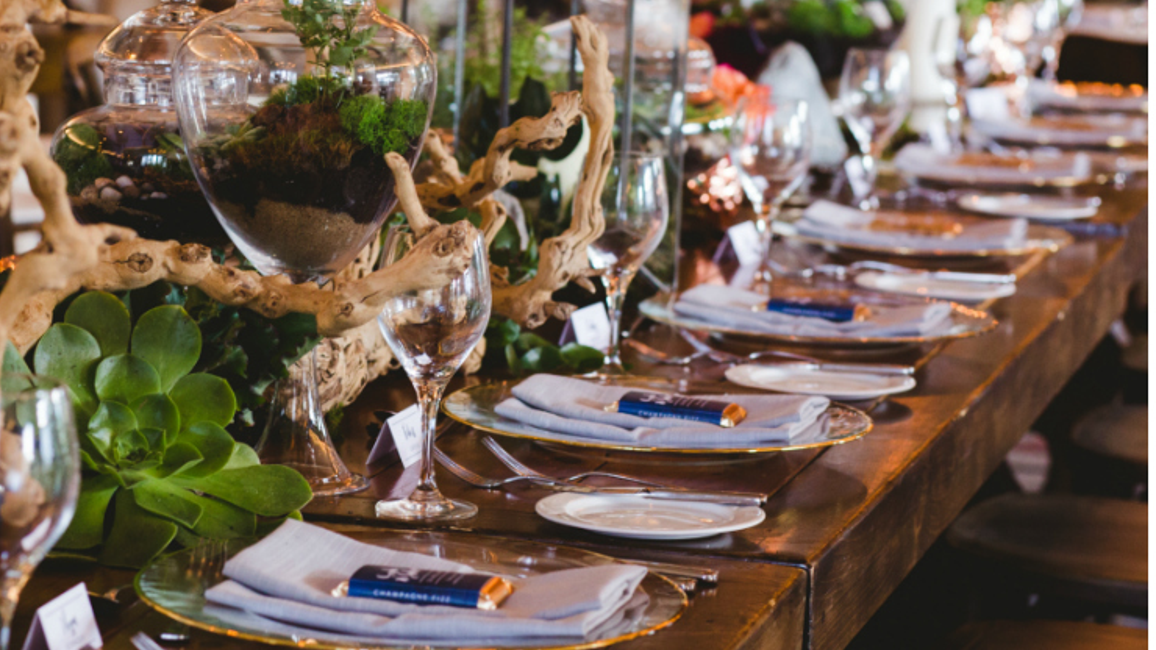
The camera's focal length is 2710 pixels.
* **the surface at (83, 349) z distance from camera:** 168.2 cm
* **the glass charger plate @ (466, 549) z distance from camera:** 167.1 cm
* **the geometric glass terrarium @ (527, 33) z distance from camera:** 256.9 cm
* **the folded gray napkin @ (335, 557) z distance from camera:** 160.8 cm
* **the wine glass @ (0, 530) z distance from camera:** 137.8 cm
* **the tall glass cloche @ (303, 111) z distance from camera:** 180.3 cm
